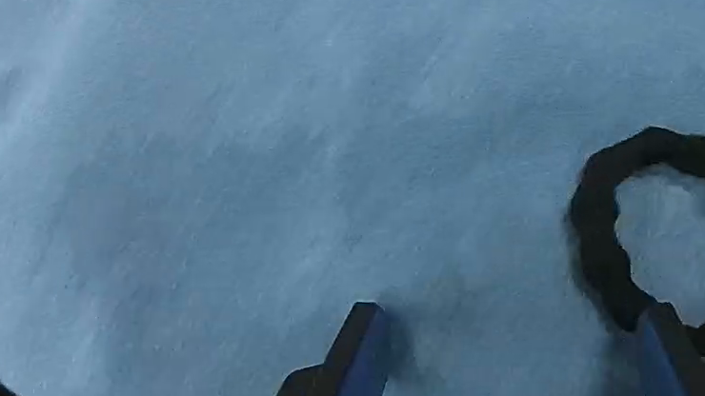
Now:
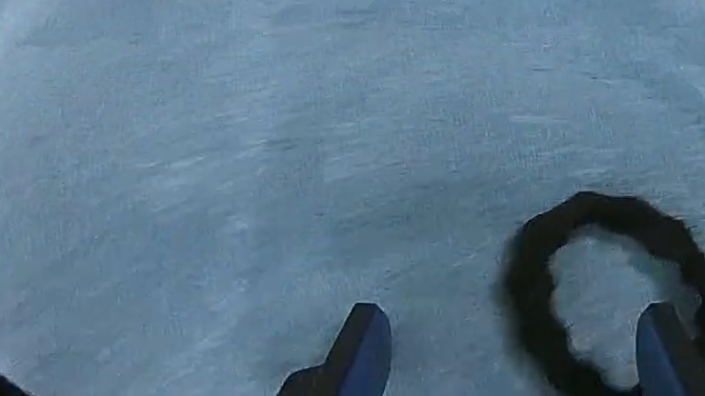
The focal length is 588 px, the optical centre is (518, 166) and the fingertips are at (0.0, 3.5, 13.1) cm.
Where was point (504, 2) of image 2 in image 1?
out of view
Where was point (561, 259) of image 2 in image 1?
[628, 189]
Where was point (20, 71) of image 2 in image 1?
[101, 43]
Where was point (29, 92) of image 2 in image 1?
[110, 60]
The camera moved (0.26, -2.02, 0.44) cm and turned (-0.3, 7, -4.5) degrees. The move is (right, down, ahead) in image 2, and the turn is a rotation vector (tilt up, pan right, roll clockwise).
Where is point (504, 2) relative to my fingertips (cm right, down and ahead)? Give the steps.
In image 1: out of view, so can't triangulate
Depth ≈ 16.6 cm
Right of the camera ≈ -0.4 cm
Down from the camera ≈ -4.8 cm
Offset = (right, down, depth) - fingertips = (-0.4, -4.8, 16.6) - (0.0, 3.5, 13.1) = (-0.4, -8.3, 3.5) cm
Would the fingertips close on that exact spot? no
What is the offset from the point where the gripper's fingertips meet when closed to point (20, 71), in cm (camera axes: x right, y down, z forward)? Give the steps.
In image 1: (101, 43)
Lens distortion: too large to triangulate
Depth ≈ 11.2 cm
Right of the camera ≈ -13.2 cm
Down from the camera ≈ -2.5 cm
Offset = (right, down, depth) - fingertips = (-13.2, -2.5, 11.2) - (0.0, 3.5, 13.1) = (-13.2, -6.0, -1.9) cm
Would the fingertips close on that exact spot? no
